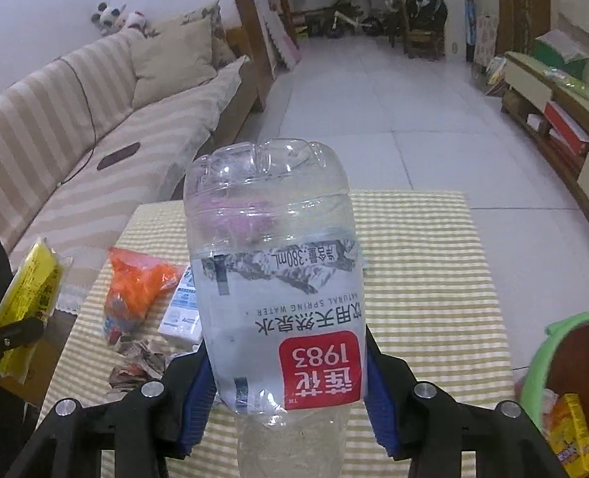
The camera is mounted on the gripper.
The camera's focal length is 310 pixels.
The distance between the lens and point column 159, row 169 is 0.7 m.
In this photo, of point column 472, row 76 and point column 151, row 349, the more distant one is point column 472, row 76.
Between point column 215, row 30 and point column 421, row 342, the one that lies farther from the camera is point column 215, row 30.
